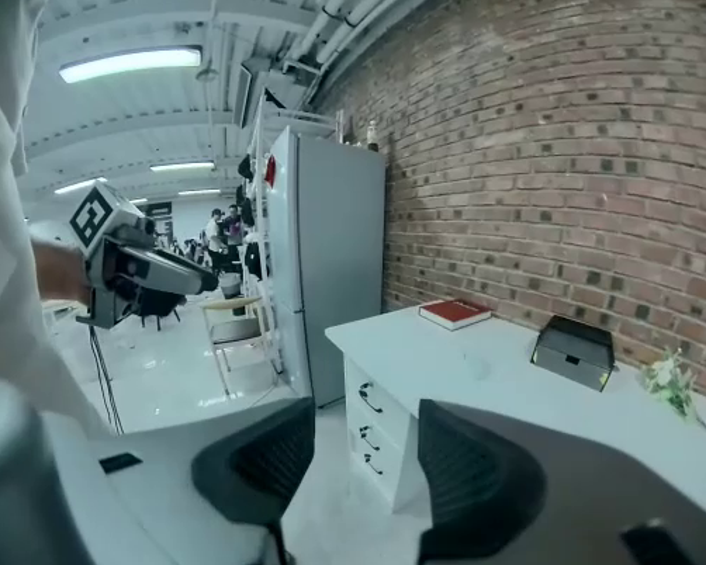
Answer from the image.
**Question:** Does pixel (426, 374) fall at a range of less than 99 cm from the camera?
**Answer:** yes

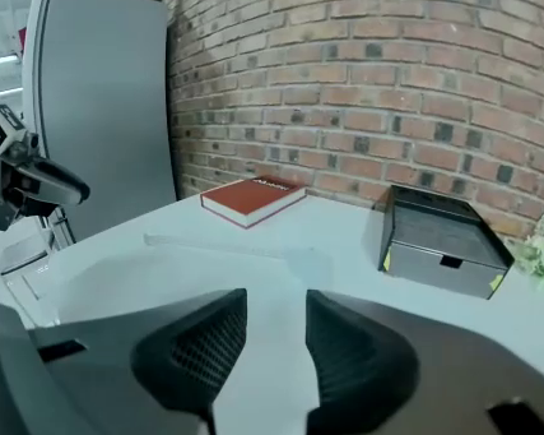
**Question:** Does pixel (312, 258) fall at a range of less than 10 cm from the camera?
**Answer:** no

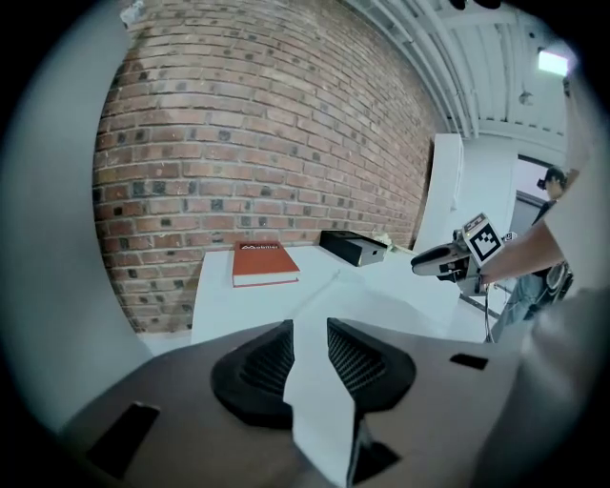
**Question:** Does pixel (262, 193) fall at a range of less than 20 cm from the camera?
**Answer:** no

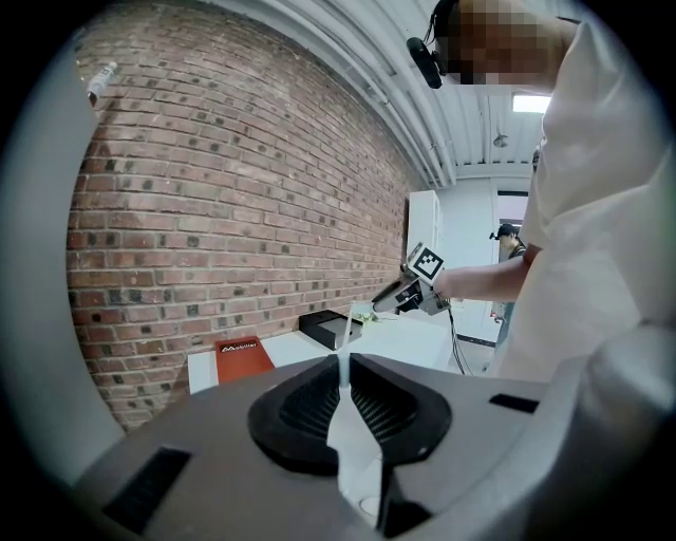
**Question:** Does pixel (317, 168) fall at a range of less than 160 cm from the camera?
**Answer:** yes

